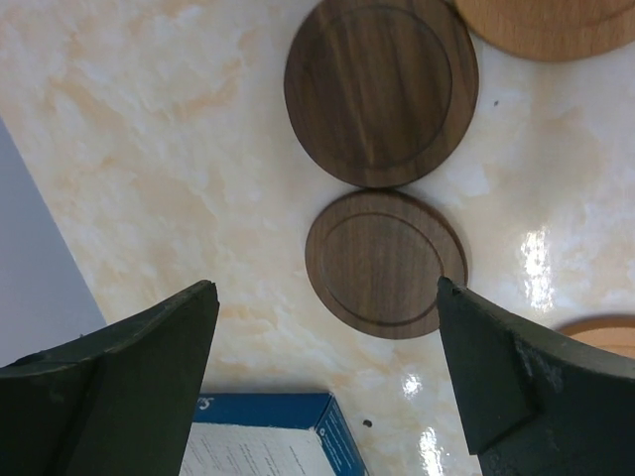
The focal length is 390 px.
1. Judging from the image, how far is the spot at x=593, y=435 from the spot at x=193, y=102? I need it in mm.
around 228 millimetres
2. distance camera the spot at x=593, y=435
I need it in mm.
around 60 millimetres
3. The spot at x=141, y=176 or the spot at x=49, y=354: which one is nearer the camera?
the spot at x=49, y=354
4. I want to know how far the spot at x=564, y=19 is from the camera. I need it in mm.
around 138 millimetres
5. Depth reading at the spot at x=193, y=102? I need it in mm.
around 223 millimetres
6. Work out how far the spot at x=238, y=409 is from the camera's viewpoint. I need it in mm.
around 293 millimetres
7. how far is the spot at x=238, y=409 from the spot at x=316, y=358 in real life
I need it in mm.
around 80 millimetres
